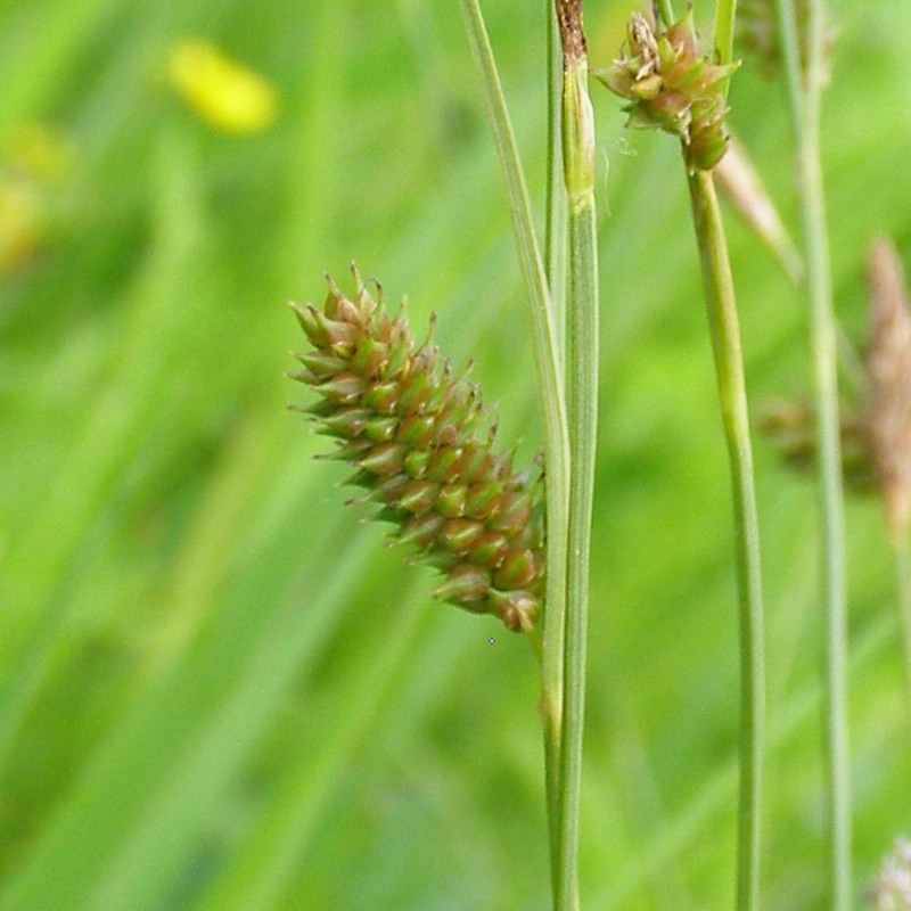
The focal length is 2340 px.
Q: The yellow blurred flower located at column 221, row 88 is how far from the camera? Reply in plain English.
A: Close to 0.306 m.
